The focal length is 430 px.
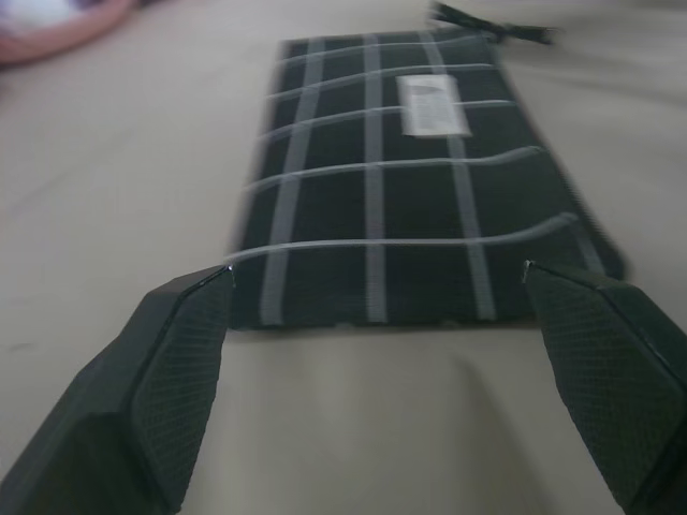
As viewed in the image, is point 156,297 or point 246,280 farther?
point 246,280

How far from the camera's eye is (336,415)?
0.12 metres

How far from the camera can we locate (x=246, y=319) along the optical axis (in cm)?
13.8

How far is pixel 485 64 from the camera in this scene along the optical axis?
0.753ft

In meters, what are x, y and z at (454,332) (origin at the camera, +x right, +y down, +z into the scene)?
(0.034, 0.023, 0.131)

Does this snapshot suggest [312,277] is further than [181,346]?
Yes

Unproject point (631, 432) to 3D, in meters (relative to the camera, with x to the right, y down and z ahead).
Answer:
(0.044, 0.027, 0.065)

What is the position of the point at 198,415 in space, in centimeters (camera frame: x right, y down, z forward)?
(-2.6, 2.8, 7.6)

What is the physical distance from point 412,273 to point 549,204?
0.195 feet

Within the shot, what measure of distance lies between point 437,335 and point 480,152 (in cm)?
8.5

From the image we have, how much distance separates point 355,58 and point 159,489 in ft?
0.79

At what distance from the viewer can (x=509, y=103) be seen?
201mm

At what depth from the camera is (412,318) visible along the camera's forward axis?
5.15 inches

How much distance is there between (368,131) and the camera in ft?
0.63

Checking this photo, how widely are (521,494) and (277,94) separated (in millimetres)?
214

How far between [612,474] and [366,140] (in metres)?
0.15

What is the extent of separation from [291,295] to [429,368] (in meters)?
0.05

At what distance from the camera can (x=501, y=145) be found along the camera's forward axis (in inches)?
7.02

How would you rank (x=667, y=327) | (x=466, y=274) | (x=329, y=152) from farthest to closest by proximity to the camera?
(x=329, y=152), (x=466, y=274), (x=667, y=327)

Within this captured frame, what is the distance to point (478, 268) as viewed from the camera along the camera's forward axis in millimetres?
138

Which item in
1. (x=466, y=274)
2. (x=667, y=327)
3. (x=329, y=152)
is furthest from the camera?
(x=329, y=152)

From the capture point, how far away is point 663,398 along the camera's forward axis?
2.29 inches

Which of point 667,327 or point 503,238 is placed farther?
point 503,238
